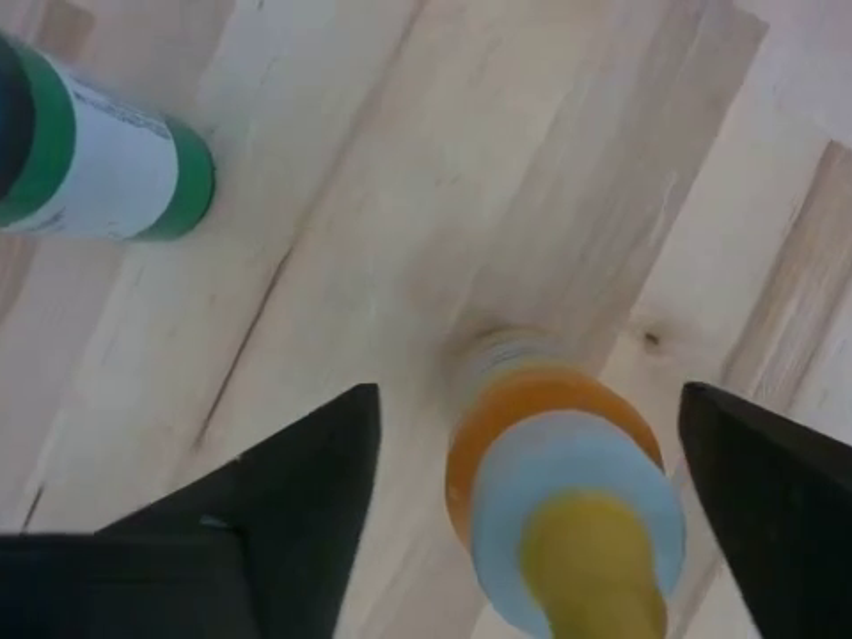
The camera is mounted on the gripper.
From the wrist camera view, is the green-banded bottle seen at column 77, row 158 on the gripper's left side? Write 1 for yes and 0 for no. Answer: 1
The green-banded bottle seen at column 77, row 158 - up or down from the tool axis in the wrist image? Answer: Up
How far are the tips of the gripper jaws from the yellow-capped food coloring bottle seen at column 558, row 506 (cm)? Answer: 4.1 cm
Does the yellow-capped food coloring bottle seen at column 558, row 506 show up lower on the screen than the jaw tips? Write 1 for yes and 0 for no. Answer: 1
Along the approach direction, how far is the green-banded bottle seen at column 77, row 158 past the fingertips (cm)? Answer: 0.6 cm
